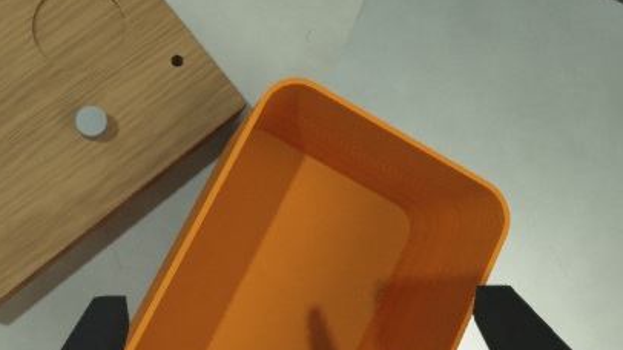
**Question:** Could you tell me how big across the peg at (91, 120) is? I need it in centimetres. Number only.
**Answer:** 1.6

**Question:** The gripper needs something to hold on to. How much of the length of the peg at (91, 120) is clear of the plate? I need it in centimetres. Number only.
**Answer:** 1.6

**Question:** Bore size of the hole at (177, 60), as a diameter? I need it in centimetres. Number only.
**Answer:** 0.7

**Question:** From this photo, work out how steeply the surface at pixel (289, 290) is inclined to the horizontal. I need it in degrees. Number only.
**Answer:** 0

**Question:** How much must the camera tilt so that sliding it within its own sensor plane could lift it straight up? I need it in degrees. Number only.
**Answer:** 73

